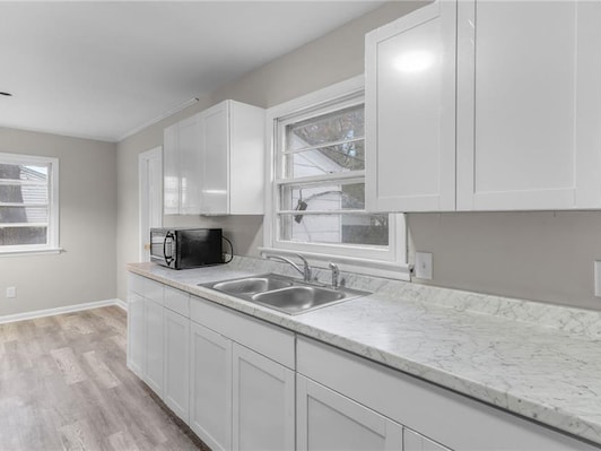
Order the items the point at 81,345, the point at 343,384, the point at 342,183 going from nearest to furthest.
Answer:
the point at 343,384 < the point at 342,183 < the point at 81,345

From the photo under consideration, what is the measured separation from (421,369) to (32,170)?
5395 millimetres

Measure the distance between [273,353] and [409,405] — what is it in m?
0.64

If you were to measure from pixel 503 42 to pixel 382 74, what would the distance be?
476 mm

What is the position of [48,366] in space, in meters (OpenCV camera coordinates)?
(-2.21, 1.24, 3.14)

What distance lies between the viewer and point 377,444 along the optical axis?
3.69 feet

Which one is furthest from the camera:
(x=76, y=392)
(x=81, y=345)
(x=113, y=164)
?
(x=113, y=164)

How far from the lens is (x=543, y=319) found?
1.30 metres

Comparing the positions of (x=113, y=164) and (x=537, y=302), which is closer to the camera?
(x=537, y=302)

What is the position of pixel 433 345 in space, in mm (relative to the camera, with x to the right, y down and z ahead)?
(425, 384, 1127)

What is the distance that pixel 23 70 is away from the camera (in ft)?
9.01

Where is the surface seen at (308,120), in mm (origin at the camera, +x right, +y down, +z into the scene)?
(60, -731, 2466)

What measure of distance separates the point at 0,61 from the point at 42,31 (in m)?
0.72

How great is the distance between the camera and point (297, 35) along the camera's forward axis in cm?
226

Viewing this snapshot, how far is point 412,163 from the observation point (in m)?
1.40

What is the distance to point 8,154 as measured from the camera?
4.43 metres

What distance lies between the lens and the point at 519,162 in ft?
3.65

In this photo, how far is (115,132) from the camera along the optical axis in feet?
15.6

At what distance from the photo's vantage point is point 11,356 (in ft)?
11.1

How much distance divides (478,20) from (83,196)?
17.3 feet

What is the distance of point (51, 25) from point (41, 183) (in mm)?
3305

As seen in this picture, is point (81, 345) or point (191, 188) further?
point (81, 345)

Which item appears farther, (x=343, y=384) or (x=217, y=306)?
(x=217, y=306)
